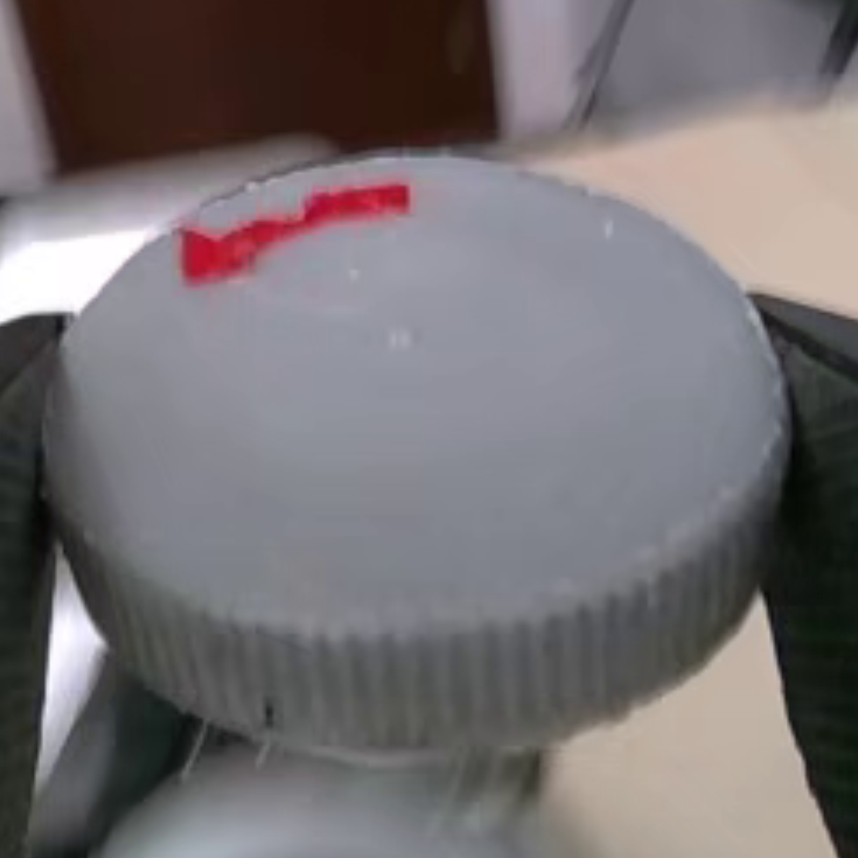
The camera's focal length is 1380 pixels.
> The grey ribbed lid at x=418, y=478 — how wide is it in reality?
4.7 centimeters
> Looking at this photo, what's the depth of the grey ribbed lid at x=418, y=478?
8.4 centimeters
